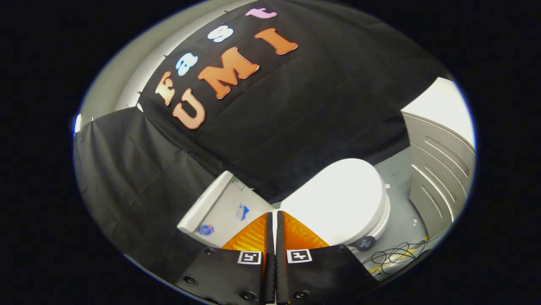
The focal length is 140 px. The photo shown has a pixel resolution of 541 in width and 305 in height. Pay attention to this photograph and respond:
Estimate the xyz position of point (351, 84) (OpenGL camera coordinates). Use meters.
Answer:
(0.537, 0.586, -0.719)

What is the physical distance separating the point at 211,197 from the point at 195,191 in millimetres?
788

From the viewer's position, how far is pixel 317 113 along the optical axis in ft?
2.904

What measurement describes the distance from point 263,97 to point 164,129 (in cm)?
105.5

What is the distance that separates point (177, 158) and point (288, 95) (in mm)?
1128

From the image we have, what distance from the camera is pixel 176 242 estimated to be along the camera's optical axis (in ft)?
2.208

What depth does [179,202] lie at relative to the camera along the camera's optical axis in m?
0.918

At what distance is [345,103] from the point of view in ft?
2.638

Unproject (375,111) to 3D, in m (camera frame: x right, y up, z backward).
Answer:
(0.759, 0.399, -0.774)

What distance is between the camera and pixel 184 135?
1126mm

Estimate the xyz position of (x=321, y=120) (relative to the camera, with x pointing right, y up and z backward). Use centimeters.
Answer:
(33.2, 30.2, -91.1)

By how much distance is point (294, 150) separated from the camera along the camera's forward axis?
1.076 m

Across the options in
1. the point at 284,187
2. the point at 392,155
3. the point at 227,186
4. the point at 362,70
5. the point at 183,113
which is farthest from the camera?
the point at 284,187

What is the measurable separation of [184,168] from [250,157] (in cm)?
62.8

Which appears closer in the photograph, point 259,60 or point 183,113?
point 259,60

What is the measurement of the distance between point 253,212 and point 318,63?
107.7 centimetres

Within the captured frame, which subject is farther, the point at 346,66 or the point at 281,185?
the point at 281,185

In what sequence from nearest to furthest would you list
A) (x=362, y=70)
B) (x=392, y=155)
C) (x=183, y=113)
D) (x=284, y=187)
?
(x=362, y=70), (x=392, y=155), (x=183, y=113), (x=284, y=187)

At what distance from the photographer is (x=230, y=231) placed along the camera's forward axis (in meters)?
0.401

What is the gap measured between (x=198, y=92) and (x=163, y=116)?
555 mm

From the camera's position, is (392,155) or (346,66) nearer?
(346,66)

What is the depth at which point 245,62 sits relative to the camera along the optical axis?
28.97 inches

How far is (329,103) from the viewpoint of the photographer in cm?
83.2
